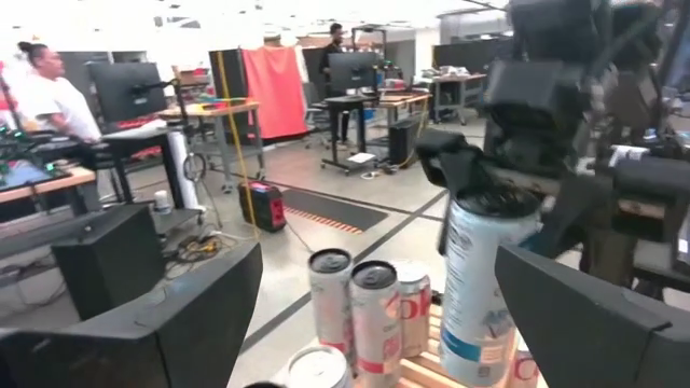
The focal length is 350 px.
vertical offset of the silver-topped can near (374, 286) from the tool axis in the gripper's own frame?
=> Go 16.5 cm down.
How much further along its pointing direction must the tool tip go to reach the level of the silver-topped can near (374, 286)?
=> It's 22.8 cm.
